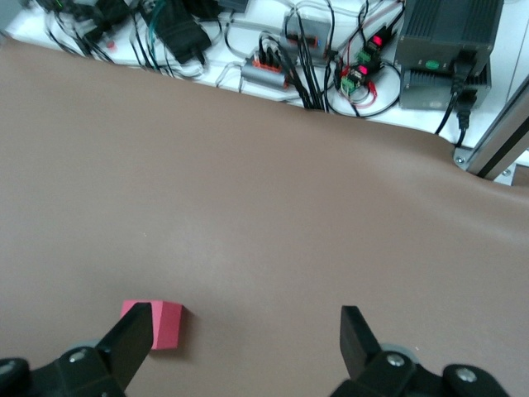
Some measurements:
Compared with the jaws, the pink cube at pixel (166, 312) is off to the left.
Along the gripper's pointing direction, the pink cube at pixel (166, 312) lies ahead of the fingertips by 0.251m.
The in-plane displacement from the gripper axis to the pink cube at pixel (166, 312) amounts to 0.124m to the left and 0.106m down.
